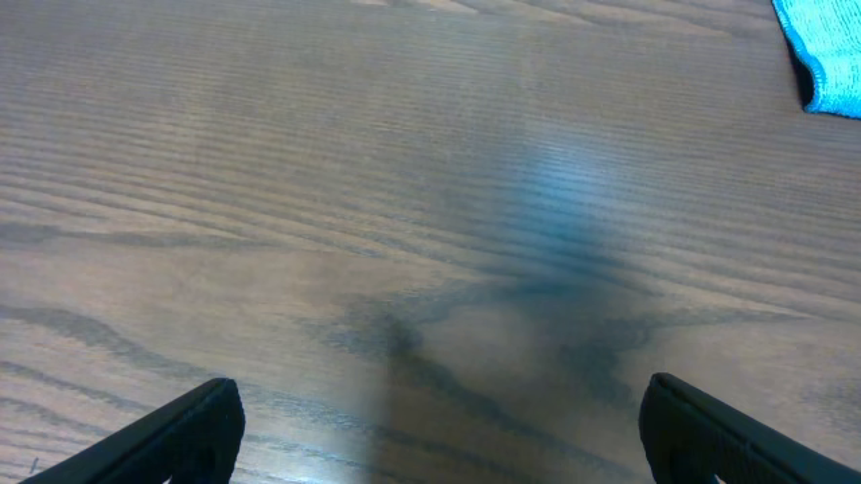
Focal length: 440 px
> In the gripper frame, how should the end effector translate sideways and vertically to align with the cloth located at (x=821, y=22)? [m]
Move 0.238 m right and 0.077 m up.
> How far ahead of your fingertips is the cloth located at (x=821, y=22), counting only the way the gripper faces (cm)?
22.9 cm or so.
